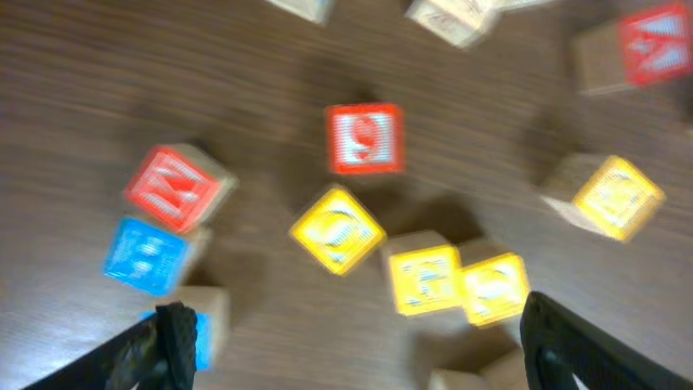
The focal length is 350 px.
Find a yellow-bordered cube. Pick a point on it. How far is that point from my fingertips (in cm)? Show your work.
Where the fingertips would meet: at (343, 320), depth ≈ 9.5 cm
Yellow-bordered cube: at (336, 231), depth ≈ 16.4 cm
Forward = object depth - fingertip depth = 16.4 - 9.5 = 6.9 cm
Right of the fingertips ≈ -0.4 cm
Down from the fingertips ≈ -1.7 cm
Straight-line distance = √(forward² + right² + down²) = √(6.9² + (-0.4)² + (-1.7)²) = 7.1 cm
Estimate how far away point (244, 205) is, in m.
0.19
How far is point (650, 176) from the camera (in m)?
0.20
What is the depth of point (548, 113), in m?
0.19
